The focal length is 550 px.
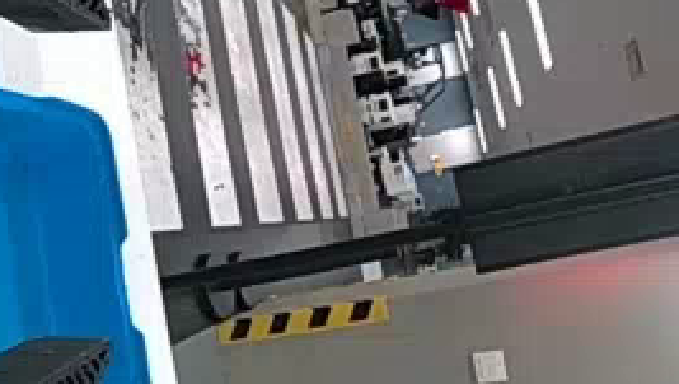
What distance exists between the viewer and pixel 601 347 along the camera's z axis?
7.403 feet

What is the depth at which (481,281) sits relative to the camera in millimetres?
2366

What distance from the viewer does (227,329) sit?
2555 mm

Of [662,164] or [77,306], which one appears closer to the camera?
[77,306]

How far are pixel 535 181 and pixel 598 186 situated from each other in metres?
0.171

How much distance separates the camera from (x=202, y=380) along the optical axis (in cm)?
229.8

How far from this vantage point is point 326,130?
21.082 feet

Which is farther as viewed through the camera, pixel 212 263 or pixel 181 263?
pixel 212 263

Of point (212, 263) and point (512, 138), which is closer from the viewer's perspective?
point (212, 263)

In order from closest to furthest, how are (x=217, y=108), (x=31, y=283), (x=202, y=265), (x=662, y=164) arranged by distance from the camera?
(x=31, y=283) < (x=662, y=164) < (x=202, y=265) < (x=217, y=108)

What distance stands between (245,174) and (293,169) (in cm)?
123.7

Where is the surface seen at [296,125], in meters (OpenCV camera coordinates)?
(-0.396, -0.602, 4.993)

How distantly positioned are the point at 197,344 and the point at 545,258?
4.704ft

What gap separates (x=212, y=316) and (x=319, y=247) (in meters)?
1.035

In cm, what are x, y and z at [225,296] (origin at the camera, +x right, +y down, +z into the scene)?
(-55.5, 50.3, 265.6)

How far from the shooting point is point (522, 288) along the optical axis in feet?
7.599

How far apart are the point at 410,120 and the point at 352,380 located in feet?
19.237

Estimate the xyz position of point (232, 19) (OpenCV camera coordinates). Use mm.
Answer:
(-735, -1190, 3732)

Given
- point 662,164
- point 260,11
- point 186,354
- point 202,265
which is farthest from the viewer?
point 260,11

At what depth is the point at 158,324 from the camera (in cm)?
66.2

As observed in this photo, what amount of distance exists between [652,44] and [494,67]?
395.3 cm

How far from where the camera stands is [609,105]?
4.852 metres

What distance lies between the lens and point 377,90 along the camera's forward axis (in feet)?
26.043
